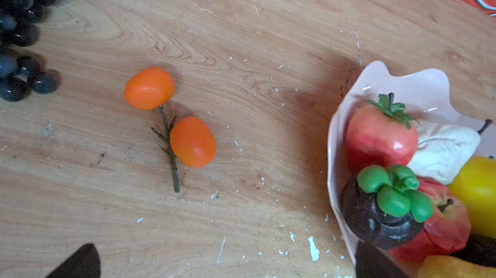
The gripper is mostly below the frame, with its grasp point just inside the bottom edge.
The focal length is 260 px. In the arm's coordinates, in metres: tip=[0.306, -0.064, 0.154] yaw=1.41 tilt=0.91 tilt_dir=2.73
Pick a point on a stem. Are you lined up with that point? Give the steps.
Stem: pixel (166, 122)
Where the gripper would land if lowered straight down: (170, 242)
Error right in the image: about -0.012 m
Error up in the image: about 0.094 m
Image right, in the arm's axes = (cos(yaw), sin(yaw)) = (cos(1.41), sin(1.41)) = (0.160, 0.987)
Image up, in the arm's axes = (-sin(yaw), cos(yaw)) = (-0.987, 0.160)
Move = error right * image right + error up * image up = -0.012 * (0.160, 0.987) + 0.094 * (-0.987, 0.160) = (-0.095, 0.003) m
Goal = tip + move = (0.306, -0.064) + (-0.095, 0.003) = (0.211, -0.061) m
Distance to move = sqrt((-0.095)^2 + 0.003^2) = 0.095 m
Lined up (within 0.02 m)? 0.095 >= 0.02, so no
